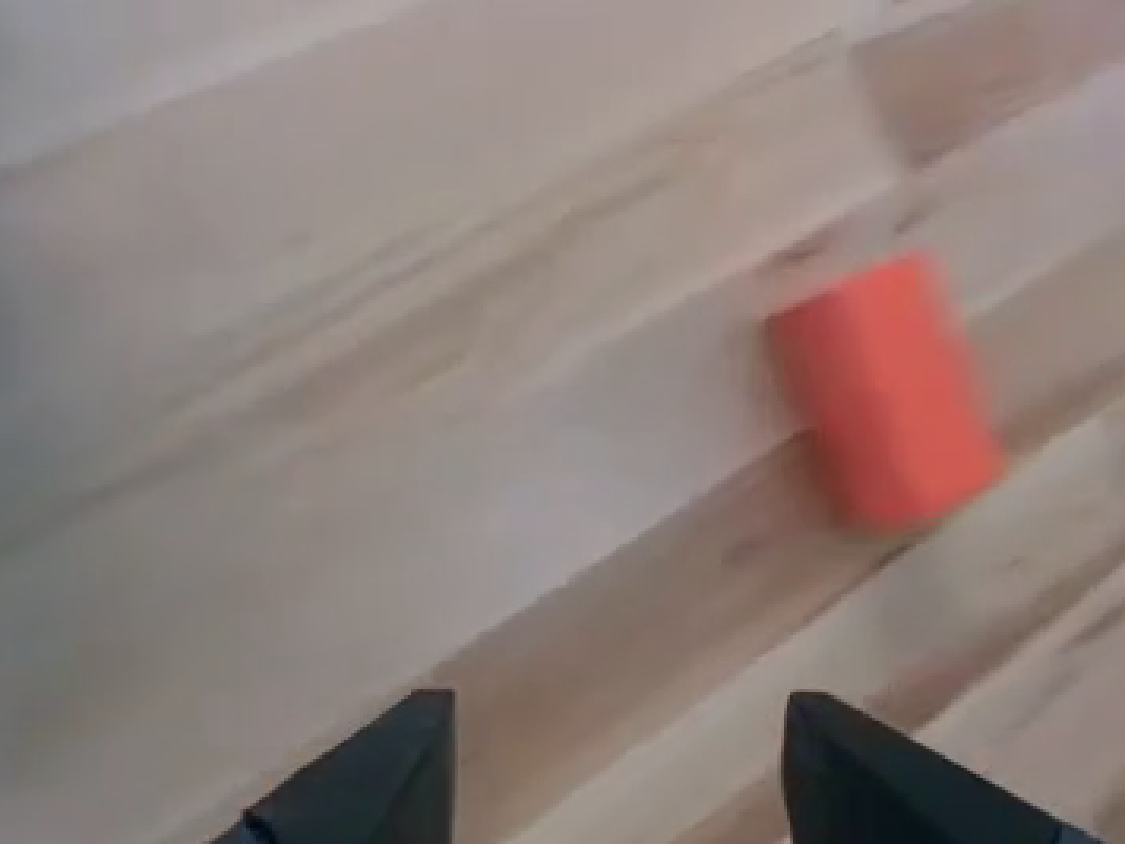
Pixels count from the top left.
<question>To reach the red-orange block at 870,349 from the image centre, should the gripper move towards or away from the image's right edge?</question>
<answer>towards</answer>
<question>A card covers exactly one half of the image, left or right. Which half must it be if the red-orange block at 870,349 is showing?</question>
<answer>left</answer>
